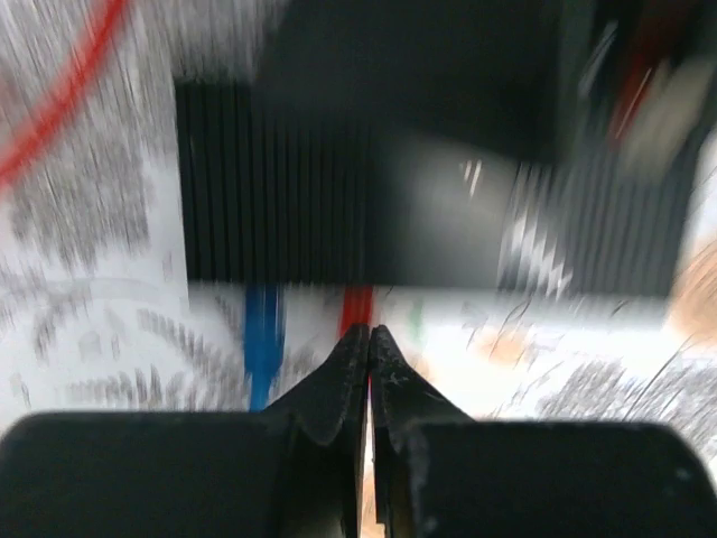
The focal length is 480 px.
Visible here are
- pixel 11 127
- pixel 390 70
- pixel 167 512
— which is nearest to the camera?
pixel 167 512

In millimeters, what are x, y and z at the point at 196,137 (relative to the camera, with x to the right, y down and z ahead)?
(-50, -41, 151)

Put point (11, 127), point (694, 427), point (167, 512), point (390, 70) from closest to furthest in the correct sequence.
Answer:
point (167, 512) < point (390, 70) < point (11, 127) < point (694, 427)

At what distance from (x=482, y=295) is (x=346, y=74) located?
92mm

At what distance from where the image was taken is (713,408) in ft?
0.565

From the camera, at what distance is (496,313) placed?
6.49 inches

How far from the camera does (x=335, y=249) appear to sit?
0.160 meters

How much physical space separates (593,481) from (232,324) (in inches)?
5.97

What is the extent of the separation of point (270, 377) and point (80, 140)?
100 millimetres

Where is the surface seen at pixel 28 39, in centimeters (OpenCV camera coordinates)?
(-9.9, -6.8, 14.7)

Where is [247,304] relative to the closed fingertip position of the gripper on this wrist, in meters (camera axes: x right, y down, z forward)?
(-0.041, -0.008, 0.019)

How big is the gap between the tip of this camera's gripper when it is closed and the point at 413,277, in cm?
2.7

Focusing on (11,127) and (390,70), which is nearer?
(390,70)

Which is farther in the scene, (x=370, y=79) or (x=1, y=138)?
(x=1, y=138)

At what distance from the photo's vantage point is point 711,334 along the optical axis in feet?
0.539

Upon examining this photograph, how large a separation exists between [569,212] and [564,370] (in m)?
0.058

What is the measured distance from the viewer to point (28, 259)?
0.166m

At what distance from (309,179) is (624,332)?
0.395ft

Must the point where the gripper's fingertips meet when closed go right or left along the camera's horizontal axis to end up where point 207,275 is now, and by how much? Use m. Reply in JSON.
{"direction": "left", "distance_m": 0.053}

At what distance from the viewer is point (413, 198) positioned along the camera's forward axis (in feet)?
0.503

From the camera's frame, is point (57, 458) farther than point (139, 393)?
No

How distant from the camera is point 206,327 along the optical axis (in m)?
0.171

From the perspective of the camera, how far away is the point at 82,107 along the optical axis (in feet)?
0.496

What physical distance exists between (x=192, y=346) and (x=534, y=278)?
4.80 inches

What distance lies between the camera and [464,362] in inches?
6.72

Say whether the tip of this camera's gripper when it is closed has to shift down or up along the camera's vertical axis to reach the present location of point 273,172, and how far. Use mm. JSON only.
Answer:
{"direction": "up", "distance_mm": 51}

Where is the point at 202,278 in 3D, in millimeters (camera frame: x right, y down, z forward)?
(-53, 3, 165)
